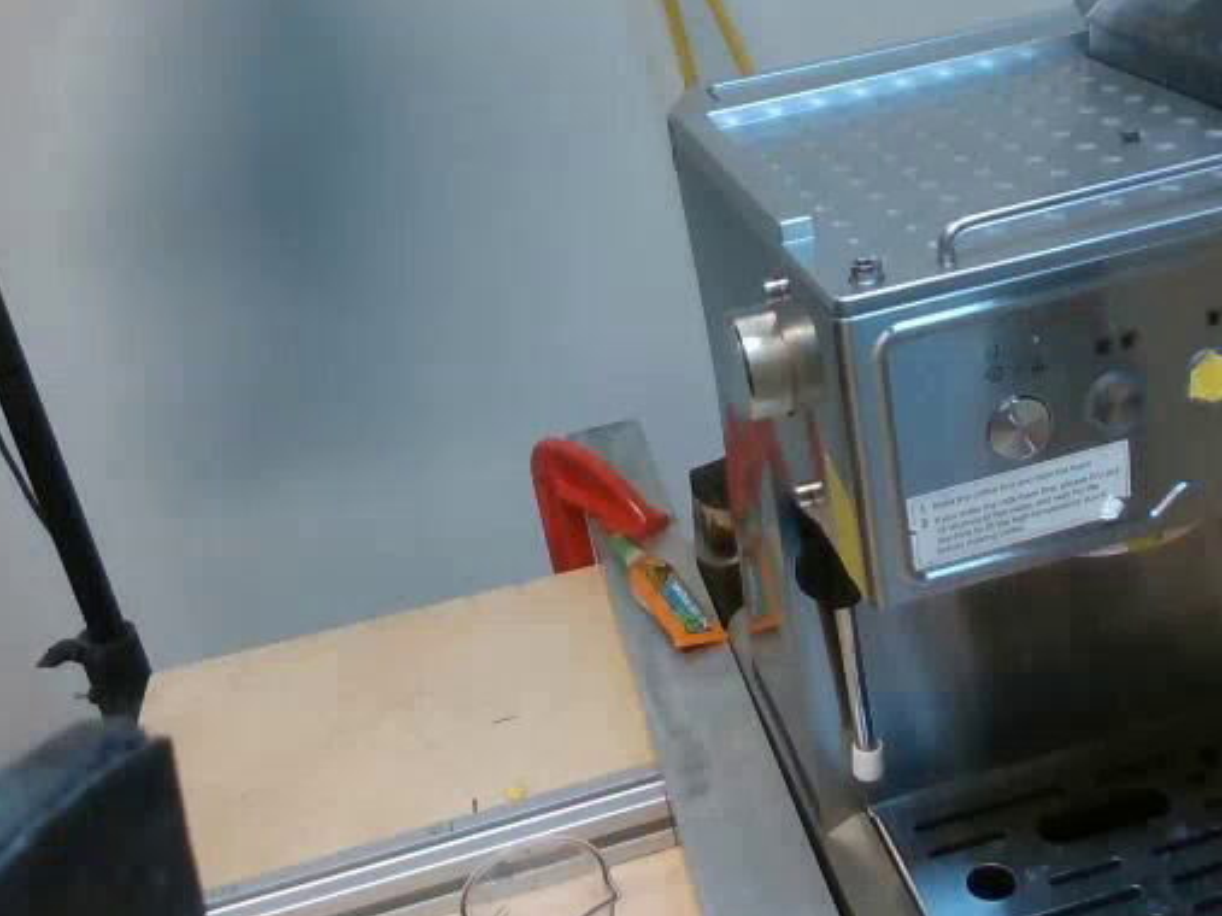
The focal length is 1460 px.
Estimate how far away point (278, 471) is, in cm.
138.2
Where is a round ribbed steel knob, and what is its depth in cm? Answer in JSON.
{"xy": [1020, 423], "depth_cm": 41.5}
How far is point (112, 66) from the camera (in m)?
1.208
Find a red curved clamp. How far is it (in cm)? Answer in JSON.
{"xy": [574, 478], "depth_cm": 87.8}
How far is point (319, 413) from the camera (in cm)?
136.9
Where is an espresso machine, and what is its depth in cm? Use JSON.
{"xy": [1100, 302], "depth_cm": 40.4}
